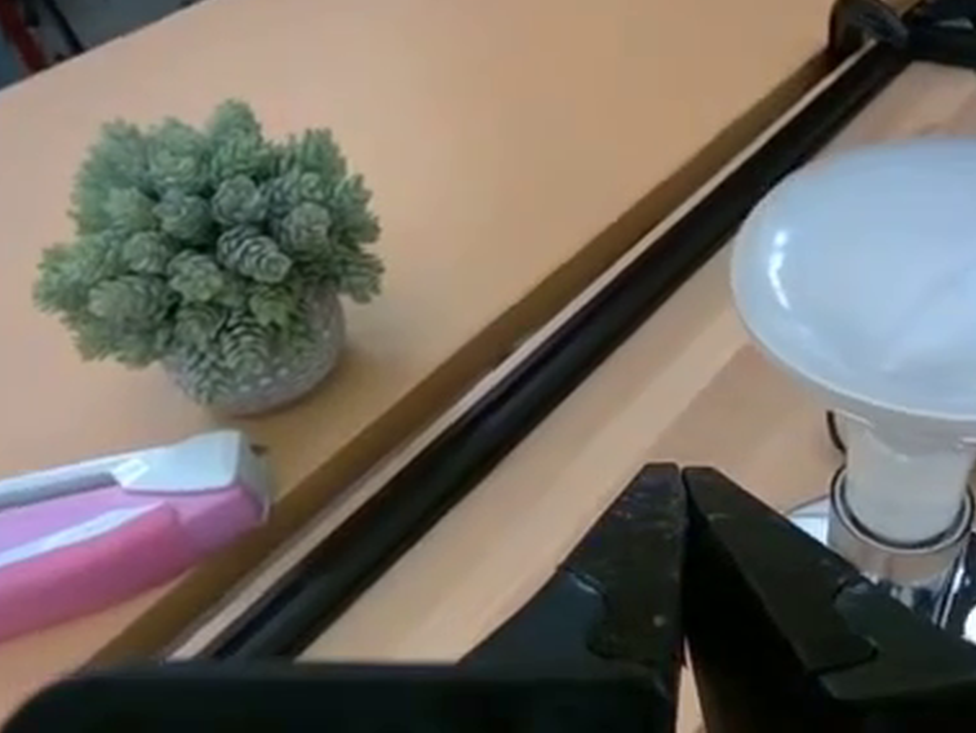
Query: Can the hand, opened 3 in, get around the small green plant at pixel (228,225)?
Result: No
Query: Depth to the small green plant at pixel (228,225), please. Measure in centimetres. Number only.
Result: 35.1
